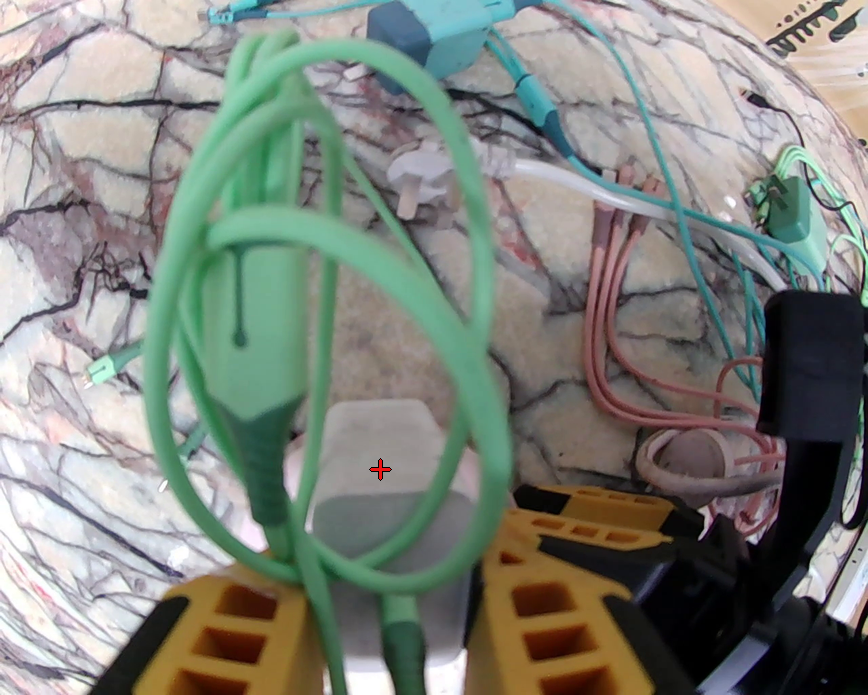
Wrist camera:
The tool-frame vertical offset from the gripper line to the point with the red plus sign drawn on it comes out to 0.020 m up.
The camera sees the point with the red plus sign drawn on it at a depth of 0.086 m.
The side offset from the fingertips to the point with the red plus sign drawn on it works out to 0.002 m right.
